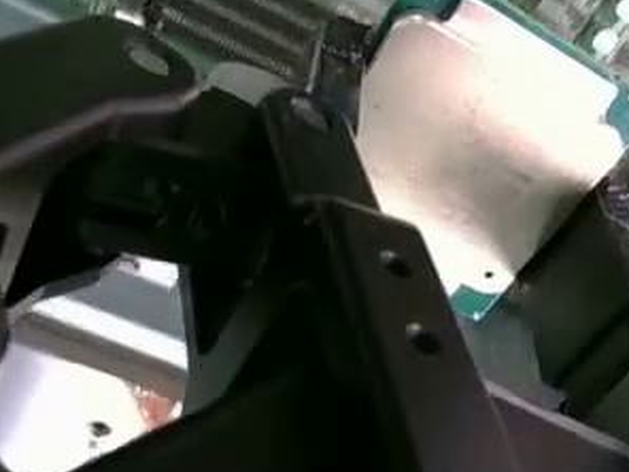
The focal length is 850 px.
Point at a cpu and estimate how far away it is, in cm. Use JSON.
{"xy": [481, 141], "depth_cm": 14.7}
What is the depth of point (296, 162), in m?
0.103
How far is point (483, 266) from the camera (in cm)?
15.7
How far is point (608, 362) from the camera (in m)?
0.132
